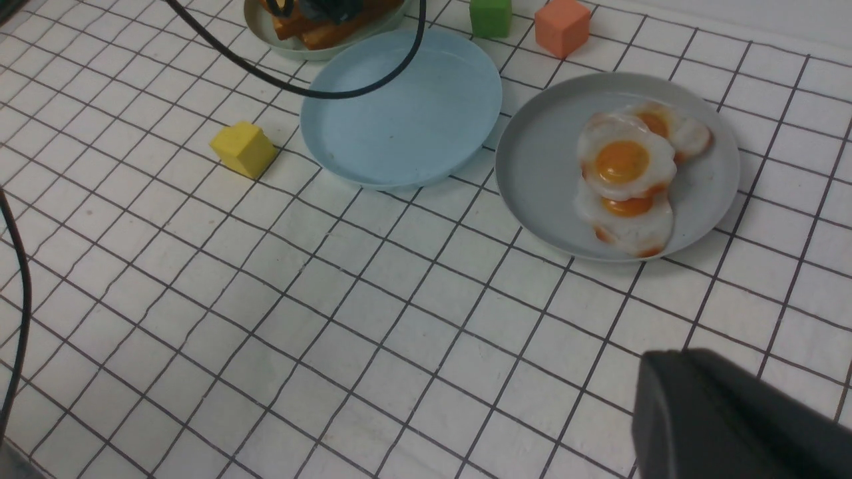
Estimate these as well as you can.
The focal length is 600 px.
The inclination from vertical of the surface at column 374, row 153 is 90°.
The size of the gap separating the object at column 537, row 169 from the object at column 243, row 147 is 20.9 cm.
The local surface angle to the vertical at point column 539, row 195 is 89°.
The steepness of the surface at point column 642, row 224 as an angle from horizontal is 5°.
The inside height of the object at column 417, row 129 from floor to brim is 1.6 cm.
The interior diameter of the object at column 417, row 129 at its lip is 16.8 cm.
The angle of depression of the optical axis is 58°.
